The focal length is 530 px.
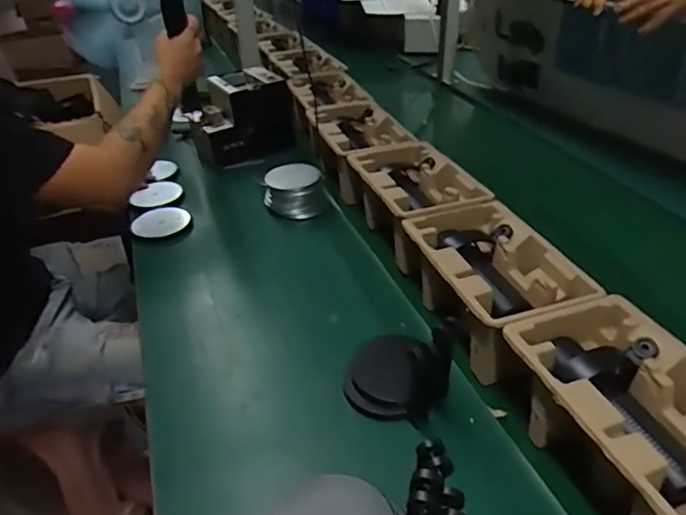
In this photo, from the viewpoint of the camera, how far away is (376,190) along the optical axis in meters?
0.759

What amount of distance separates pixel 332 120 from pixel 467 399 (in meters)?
0.620

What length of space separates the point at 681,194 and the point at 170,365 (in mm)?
1017

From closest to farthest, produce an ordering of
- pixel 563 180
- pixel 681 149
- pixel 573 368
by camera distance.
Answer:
pixel 573 368, pixel 681 149, pixel 563 180

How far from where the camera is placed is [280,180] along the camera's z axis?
35.71 inches

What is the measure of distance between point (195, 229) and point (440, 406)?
0.544m

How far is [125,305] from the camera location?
1106 mm

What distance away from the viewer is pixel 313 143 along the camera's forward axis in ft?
3.472

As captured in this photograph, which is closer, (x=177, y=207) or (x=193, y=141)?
(x=177, y=207)

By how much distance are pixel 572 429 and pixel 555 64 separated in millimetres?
973

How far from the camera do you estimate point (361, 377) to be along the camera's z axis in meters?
0.578

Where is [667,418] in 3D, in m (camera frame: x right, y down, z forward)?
(0.284, 0.141, 0.463)

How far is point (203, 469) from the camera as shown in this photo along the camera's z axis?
0.569 meters

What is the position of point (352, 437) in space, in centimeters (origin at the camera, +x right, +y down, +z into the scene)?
(1.0, 20.2, 59.5)

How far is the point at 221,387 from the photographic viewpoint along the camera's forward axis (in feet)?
1.994

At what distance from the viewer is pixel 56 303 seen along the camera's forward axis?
92.4 centimetres

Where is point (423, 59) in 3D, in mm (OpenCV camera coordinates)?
(242, -596, 1595)

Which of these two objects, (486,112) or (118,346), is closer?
(118,346)

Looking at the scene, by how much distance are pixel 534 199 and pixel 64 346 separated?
1.163 meters

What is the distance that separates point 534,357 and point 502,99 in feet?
3.290

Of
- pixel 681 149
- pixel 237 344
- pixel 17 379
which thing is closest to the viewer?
pixel 237 344

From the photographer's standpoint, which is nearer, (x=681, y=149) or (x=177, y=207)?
(x=177, y=207)

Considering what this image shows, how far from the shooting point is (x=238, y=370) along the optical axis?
62.2 centimetres
